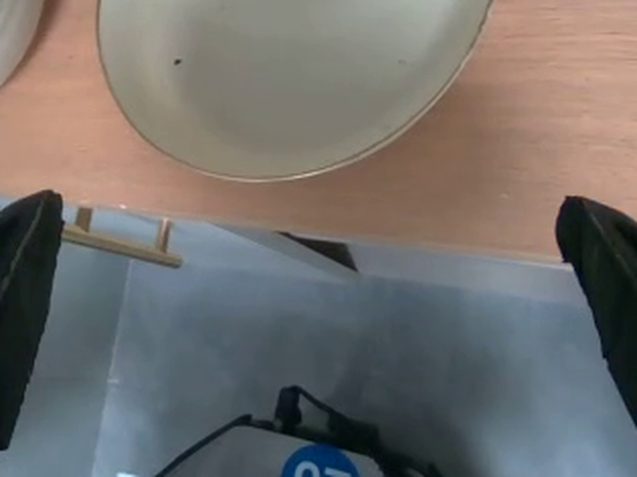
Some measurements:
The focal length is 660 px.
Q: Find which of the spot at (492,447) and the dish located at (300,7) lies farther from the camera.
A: spot at (492,447)
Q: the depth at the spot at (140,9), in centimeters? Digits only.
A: 26.3
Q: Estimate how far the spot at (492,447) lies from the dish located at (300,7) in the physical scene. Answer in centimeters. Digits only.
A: 79.3
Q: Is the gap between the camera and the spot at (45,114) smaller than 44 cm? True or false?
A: True.
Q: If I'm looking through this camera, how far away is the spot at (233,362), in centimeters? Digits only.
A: 104.1
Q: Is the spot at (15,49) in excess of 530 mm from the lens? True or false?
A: False.
